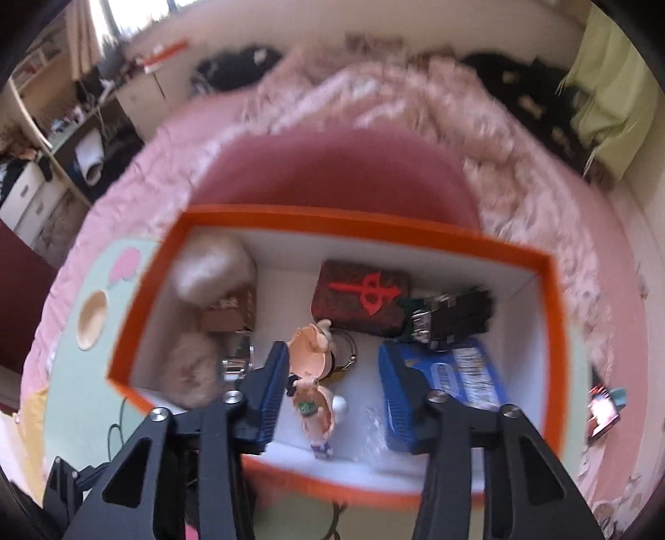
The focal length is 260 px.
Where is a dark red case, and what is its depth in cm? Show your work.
Location: (354, 295)
Edge pixels: (315, 290), (398, 305)
Size in the image = sqrt((398 - 315)**2 + (305 - 290)**2) = 84 px
Real size ~ 5.1 cm
Depth = focal length * real size / size in the image = 260 * 5.1 / 84 = 15.8 cm
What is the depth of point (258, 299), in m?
0.178
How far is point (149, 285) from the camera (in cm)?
13.2
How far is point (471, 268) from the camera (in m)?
0.137
